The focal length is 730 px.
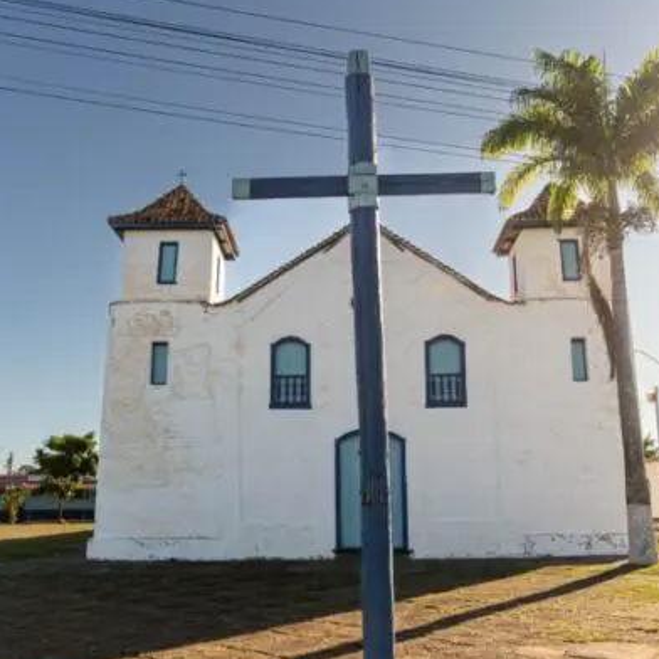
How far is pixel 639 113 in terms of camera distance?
1456 centimetres

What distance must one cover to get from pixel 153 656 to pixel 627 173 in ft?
42.4

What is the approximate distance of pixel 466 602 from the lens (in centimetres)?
956

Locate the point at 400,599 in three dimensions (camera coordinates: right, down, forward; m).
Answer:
(0.99, 3.72, 10.05)

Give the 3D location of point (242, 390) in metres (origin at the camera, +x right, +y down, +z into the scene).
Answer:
(-2.02, 1.44, 17.15)

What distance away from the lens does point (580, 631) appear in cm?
728

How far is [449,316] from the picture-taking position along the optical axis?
17313mm

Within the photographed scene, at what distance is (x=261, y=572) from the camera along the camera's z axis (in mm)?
13764

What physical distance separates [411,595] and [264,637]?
3.55m

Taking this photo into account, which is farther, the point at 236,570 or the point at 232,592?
the point at 236,570

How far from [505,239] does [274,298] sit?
6139 mm

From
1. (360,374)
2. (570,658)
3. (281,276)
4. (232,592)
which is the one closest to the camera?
(360,374)

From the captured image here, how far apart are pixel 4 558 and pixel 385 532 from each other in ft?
54.5

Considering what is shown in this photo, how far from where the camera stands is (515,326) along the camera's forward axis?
1711 cm

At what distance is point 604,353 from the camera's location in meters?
16.7

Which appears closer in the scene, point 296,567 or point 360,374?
point 360,374

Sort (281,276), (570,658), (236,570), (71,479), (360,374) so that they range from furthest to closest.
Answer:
(71,479), (281,276), (236,570), (570,658), (360,374)

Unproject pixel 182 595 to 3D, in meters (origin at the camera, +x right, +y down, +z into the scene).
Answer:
(-2.12, 3.86, 10.67)

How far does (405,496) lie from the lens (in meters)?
16.4

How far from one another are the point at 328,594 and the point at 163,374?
27.3ft

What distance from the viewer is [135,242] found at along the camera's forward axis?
59.9 ft

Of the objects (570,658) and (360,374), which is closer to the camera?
(360,374)

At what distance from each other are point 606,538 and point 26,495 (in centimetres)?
4351
